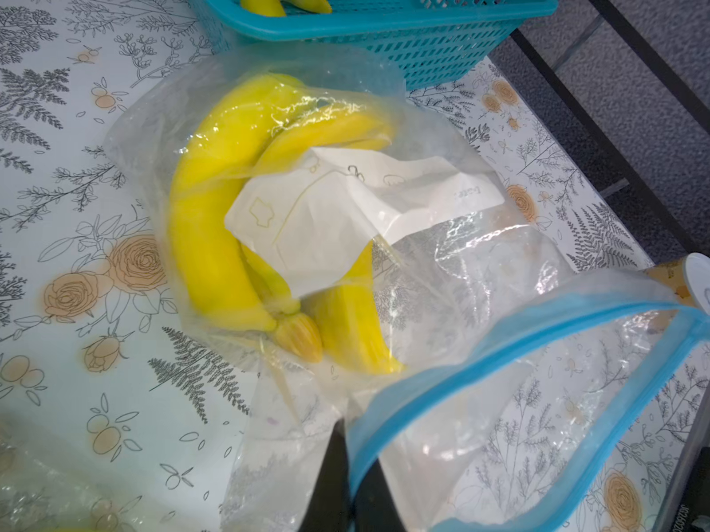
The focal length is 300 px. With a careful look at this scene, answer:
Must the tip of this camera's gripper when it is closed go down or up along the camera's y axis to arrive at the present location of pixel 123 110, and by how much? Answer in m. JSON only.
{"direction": "up", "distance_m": 0.163}

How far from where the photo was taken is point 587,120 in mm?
445

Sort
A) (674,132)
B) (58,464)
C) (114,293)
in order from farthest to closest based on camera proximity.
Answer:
1. (674,132)
2. (114,293)
3. (58,464)

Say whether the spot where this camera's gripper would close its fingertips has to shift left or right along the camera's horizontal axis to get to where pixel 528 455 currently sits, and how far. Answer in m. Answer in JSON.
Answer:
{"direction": "right", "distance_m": 0.139}

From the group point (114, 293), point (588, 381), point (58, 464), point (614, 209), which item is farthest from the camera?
point (614, 209)

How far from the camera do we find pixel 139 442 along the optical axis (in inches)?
6.45

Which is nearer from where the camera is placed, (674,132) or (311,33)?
(311,33)

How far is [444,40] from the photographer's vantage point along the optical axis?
0.271 meters

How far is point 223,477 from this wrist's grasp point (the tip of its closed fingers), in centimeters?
12.4

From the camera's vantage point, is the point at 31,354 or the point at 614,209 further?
the point at 614,209

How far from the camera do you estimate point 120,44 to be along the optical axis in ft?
0.800

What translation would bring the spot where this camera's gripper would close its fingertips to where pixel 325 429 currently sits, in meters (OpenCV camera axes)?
(-0.016, 0.050, 0.100)

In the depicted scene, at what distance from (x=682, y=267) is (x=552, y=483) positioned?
0.759 ft

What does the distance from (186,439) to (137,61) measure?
0.917ft

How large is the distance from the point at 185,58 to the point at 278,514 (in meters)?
0.338

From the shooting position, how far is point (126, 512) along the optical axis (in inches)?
6.02

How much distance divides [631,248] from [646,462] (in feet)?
0.750

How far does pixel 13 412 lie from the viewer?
0.151m

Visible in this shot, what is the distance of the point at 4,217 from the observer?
6.97 inches

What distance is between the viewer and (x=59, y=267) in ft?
0.585

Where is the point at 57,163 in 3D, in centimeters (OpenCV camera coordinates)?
(-20.4, -6.6, 19.7)

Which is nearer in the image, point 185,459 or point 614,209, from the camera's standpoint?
point 185,459

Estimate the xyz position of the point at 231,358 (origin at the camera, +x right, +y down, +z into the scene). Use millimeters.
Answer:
(-81, 56, 193)

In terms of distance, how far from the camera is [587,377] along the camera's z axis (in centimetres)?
28.9

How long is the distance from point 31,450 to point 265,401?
11.7 centimetres

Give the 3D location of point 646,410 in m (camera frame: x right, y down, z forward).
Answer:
(0.282, 0.132, 0.301)

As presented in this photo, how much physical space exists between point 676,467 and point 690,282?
16.2cm
